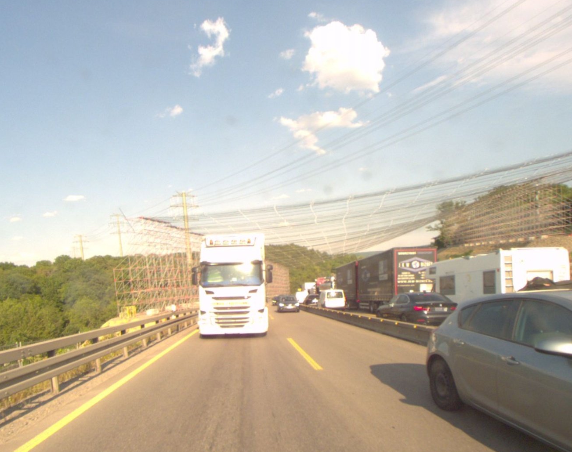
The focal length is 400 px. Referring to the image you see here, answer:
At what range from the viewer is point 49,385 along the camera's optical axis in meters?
5.28

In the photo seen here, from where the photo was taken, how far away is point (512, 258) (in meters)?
14.4

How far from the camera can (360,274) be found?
3122 centimetres

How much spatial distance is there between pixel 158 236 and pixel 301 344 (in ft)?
199

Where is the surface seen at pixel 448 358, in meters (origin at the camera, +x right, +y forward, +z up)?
(1.81, 4.57, -1.50)

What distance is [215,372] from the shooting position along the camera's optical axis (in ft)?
26.6

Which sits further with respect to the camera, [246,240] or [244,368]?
[246,240]

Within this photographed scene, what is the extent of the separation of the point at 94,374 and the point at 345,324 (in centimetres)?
1396

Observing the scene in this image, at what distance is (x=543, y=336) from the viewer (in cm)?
495

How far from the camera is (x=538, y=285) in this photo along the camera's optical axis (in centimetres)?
1355

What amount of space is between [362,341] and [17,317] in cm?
5415

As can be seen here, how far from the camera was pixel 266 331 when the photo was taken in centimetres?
1713

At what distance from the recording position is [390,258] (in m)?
24.4

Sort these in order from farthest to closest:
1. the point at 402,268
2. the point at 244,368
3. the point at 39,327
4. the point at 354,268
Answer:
the point at 39,327 > the point at 354,268 > the point at 402,268 > the point at 244,368

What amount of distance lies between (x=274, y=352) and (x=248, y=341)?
3.26 metres

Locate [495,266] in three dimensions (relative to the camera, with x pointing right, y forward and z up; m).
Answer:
(7.05, 14.59, -1.47)

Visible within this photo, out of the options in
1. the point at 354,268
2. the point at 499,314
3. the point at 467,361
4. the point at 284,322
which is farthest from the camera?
the point at 354,268

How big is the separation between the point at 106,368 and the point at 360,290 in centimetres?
2448

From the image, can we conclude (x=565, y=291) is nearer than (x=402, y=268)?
Yes

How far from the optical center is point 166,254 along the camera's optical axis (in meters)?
71.1

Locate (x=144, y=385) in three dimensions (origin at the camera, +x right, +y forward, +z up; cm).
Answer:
(-269, 691, -296)

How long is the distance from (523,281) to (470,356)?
37.8ft

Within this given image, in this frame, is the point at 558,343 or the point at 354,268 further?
the point at 354,268
